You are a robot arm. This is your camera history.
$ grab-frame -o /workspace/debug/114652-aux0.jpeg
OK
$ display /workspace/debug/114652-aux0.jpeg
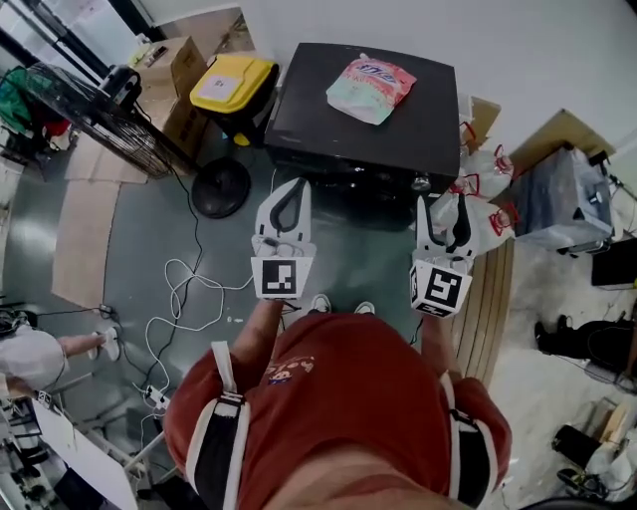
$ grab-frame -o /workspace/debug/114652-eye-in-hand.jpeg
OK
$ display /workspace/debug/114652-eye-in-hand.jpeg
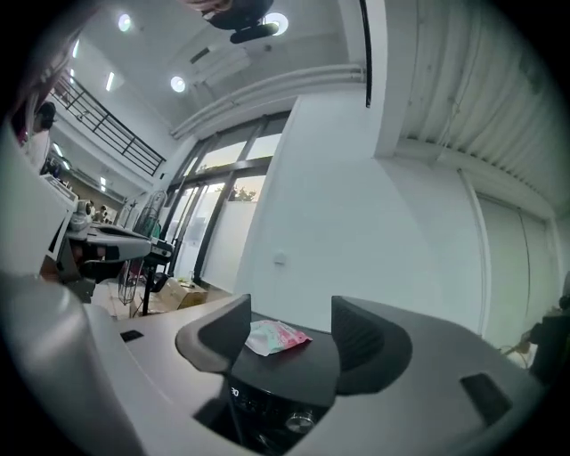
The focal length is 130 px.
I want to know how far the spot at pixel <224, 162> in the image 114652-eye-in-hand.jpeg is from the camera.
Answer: 2.79 m.
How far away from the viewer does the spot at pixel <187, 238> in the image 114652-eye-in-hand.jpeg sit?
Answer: 2.30 m.
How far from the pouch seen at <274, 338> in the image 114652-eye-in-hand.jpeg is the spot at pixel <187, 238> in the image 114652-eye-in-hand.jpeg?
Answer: 2.70 m.
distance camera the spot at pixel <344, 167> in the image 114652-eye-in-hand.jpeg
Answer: 1.35 m.
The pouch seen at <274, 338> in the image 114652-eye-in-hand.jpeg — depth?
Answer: 0.44 m.
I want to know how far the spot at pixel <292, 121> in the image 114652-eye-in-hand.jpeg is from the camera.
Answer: 1.96 m.
